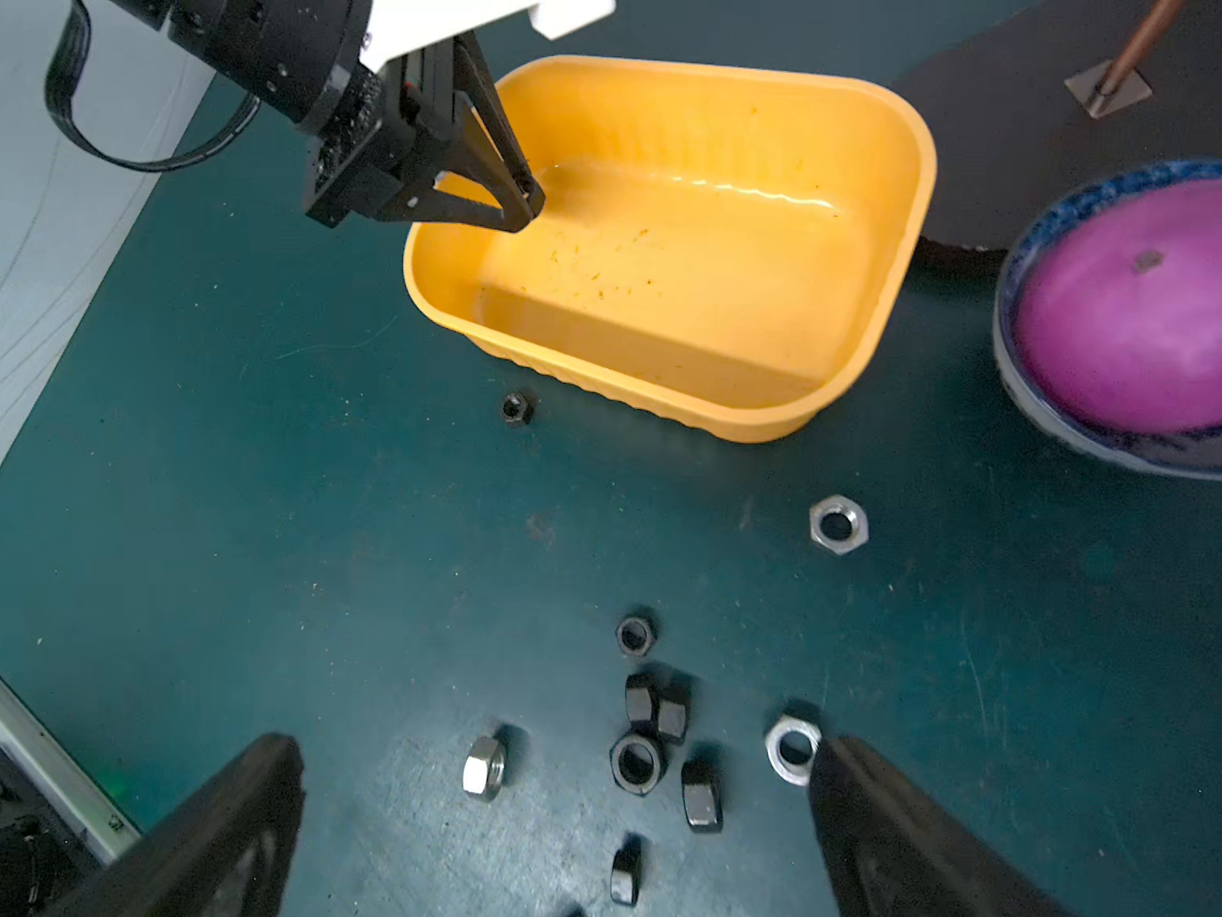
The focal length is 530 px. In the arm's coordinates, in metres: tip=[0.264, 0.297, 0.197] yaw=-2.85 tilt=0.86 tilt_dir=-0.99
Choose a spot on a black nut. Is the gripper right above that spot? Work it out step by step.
Black nut: pixel (701, 781)
Where the gripper would land: (659, 712)
Offset right in the picture ≈ 0.016 m
Offset up in the picture ≈ -0.026 m
Picture right, in the arm's axes = (cos(yaw), sin(yaw)) = (cos(-2.85), sin(-2.85)) = (-0.958, -0.287)
Picture up, in the arm's axes = (-sin(yaw), cos(yaw)) = (0.287, -0.958)
Move = offset right × picture right + offset up × picture up = 0.016 × (-0.958, -0.287) + (-0.026) × (0.287, -0.958) = (-0.023, 0.020) m
Goal = tip + move = (0.264, 0.297) + (-0.023, 0.020) = (0.241, 0.317) m
Length of the move = √((-0.023)² + 0.020²) = 0.030 m
Lined up (within 0.02 m)? 0.030 ≥ 0.02, so no
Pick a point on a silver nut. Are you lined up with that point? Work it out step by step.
Silver nut: pixel (839, 520)
Where the gripper would land: (659, 712)
Offset right in the picture ≈ 0.089 m
Offset up in the picture ≈ 0.082 m
Picture right, in the arm's axes = (cos(yaw), sin(yaw)) = (cos(-2.85), sin(-2.85)) = (-0.958, -0.287)
Picture up, in the arm's axes = (-sin(yaw), cos(yaw)) = (0.287, -0.958)
Move = offset right × picture right + offset up × picture up = 0.089 × (-0.958, -0.287) + 0.082 × (0.287, -0.958) = (-0.062, -0.104) m
Goal = tip + move = (0.264, 0.297) + (-0.062, -0.104) = (0.202, 0.193) m
Length of the move = √((-0.062)² + (-0.104)²) = 0.121 m
Lined up (within 0.02 m)? 0.121 ≥ 0.02, so no
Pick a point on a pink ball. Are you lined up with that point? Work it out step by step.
Pink ball: pixel (1151, 331)
Where the gripper would land: (659, 712)
Offset right in the picture ≈ 0.178 m
Offset up in the picture ≈ 0.118 m
Picture right, in the arm's axes = (cos(yaw), sin(yaw)) = (cos(-2.85), sin(-2.85)) = (-0.958, -0.287)
Picture up, in the arm's axes = (-sin(yaw), cos(yaw)) = (0.287, -0.958)
Move = offset right × picture right + offset up × picture up = 0.178 × (-0.958, -0.287) + 0.118 × (0.287, -0.958) = (-0.137, -0.164) m
Goal = tip + move = (0.264, 0.297) + (-0.137, -0.164) = (0.127, 0.133) m
Length of the move = √((-0.137)² + (-0.164)²) = 0.214 m
Lined up (within 0.02 m)? 0.214 ≥ 0.02, so no
